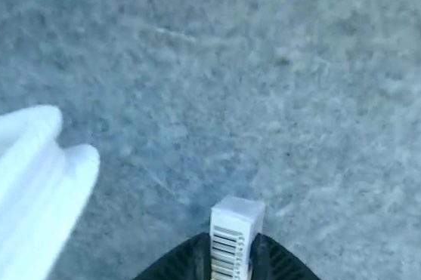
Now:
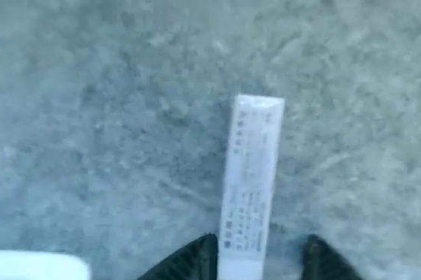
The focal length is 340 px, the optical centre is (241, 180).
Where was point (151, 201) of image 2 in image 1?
[136, 55]
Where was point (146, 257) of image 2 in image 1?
[146, 120]
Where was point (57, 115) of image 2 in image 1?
out of view
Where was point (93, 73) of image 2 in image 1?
out of view
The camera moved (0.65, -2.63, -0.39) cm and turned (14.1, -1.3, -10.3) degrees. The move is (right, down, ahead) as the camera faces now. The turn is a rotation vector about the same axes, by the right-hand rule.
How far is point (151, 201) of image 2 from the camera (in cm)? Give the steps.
Match in image 1: (136, 55)
Lens distortion: small
With the camera's turn undone = (136, 55) rotated by (-14.1, 1.3, 10.3) degrees = (166, 129)
Shift in y = 129 - 201 = -72 px
Pixels from centre = 129 - 180 = -51 px
Depth = (focal length * move down - pixels from centre * move ahead) / shift = (340 * (-2.63) - (-51) * (-0.39)) / (-72) = (-894.2 - 19.89) / (-72) = -914.09 / (-72) = 12.7 cm
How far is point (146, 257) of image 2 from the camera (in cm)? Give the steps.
Match in image 1: (146, 120)
Lens distortion: small
With the camera's turn undone = (146, 120) rotated by (-14.1, 1.3, 10.3) degrees = (160, 189)
Shift in y = 189 - 257 = -68 px
Pixels from centre = 189 - 180 = 9 px
Depth = (focal length * move down - pixels from centre * move ahead) / shift = (340 * (-2.63) - 9 * (-0.39)) / (-68) = (-894.2 - (-3.51)) / (-68) = -890.69 / (-68) = 13.1 cm
